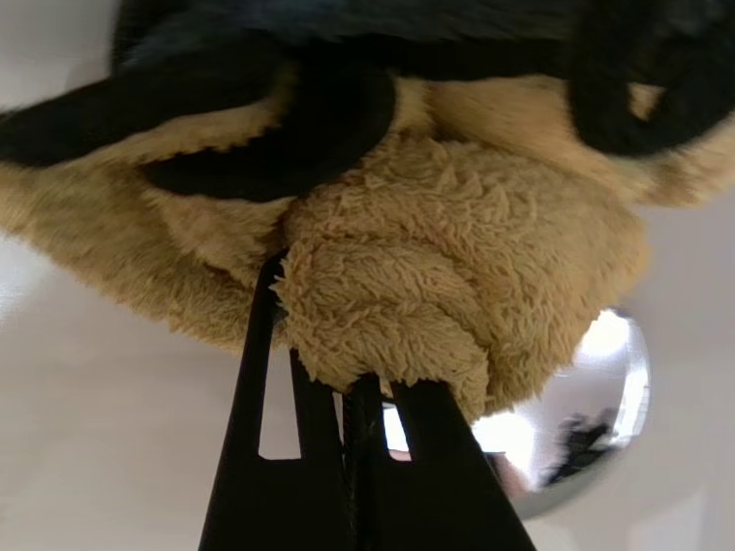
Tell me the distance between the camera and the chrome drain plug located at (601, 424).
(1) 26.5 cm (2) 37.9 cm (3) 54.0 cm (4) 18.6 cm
(4) 18.6 cm
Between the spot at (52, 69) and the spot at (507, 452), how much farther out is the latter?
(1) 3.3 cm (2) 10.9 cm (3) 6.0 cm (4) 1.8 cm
(1) 3.3 cm
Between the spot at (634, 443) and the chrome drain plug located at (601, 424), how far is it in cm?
1.0 cm
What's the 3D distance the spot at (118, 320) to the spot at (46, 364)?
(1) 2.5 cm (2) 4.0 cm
(1) 2.5 cm
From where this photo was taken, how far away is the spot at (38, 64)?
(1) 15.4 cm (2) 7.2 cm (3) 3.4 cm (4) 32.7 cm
(1) 15.4 cm
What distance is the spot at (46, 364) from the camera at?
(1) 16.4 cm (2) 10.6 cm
(1) 16.4 cm
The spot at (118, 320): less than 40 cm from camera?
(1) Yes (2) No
(1) Yes
